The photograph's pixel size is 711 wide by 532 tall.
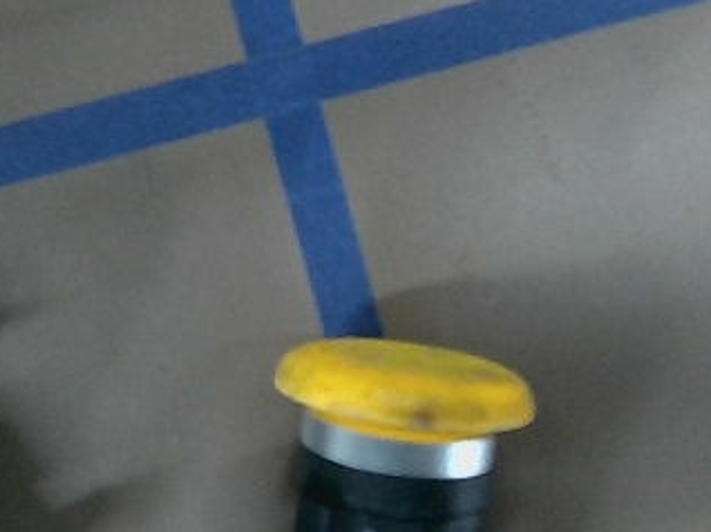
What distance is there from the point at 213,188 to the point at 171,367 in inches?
1.23

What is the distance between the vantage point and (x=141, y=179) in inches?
6.81

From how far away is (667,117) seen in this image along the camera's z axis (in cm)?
18.0

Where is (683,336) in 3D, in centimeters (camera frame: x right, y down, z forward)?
(5.6, 1.2, 18.1)

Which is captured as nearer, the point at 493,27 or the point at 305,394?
the point at 305,394

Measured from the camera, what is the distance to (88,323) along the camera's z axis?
0.173 meters

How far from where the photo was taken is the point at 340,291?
6.95 inches

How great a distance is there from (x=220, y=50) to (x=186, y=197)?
0.025 m

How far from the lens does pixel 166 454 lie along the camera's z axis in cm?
17.5

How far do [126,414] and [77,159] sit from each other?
0.044 m

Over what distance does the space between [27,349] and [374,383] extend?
0.064 meters

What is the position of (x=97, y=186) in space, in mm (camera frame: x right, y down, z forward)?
(-44, -13, 172)

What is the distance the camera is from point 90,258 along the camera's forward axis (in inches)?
6.80

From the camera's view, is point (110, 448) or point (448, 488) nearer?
point (448, 488)

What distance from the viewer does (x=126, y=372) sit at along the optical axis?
0.571ft

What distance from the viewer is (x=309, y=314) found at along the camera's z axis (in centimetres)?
17.6

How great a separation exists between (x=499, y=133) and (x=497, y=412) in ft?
0.173

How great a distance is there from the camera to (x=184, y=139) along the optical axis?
0.568ft

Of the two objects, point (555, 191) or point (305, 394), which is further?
point (555, 191)

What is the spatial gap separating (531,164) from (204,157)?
56 millimetres

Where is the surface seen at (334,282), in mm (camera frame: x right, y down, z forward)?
(-4, 3, 176)
